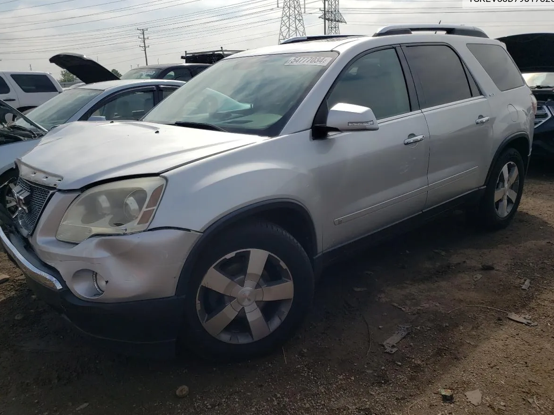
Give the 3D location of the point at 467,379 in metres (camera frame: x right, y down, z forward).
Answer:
(0.99, 0.90, 2.51)

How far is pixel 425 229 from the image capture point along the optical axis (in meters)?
4.92

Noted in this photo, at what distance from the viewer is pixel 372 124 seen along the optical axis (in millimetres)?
2758

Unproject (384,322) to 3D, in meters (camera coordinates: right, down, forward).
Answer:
(0.69, 0.74, 3.10)

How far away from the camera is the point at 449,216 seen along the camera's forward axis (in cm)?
536

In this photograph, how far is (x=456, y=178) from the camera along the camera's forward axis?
12.8ft

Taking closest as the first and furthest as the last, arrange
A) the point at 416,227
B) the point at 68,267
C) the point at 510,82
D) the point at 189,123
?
the point at 68,267 < the point at 189,123 < the point at 416,227 < the point at 510,82

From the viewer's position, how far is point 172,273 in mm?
2207

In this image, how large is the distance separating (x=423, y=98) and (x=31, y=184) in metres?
2.71

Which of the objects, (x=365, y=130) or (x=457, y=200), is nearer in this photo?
(x=365, y=130)

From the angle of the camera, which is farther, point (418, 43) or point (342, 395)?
point (418, 43)

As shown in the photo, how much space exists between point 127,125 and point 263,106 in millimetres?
921

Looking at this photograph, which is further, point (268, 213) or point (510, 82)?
point (510, 82)

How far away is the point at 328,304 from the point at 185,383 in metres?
1.21

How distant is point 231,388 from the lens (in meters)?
2.48

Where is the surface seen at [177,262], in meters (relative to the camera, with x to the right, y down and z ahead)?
(-0.46, 0.25, 2.21)

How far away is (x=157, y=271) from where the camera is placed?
2173 mm

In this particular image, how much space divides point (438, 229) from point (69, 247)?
12.3ft

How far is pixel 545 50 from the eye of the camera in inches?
277

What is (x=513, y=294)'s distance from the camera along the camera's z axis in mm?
3463

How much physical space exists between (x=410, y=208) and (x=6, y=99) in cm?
1212

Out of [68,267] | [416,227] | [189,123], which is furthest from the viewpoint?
[416,227]

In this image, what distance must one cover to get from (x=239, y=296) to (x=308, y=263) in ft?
1.52
